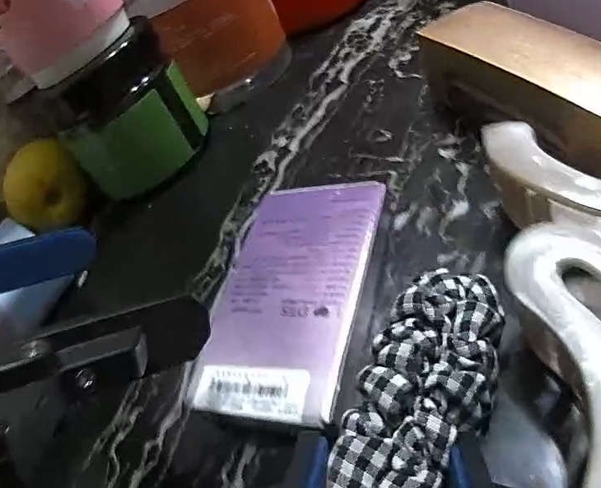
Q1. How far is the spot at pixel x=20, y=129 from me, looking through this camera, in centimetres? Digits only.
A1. 26.4

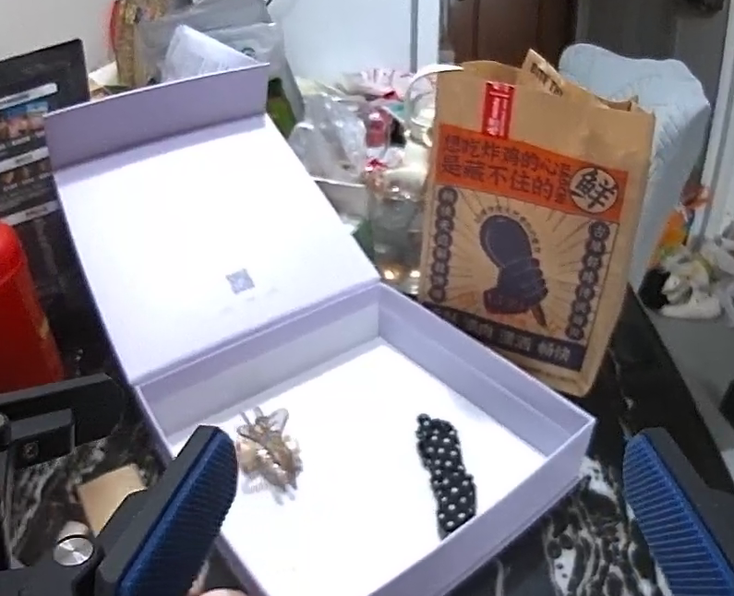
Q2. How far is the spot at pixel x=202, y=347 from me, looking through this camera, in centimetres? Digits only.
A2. 38.9

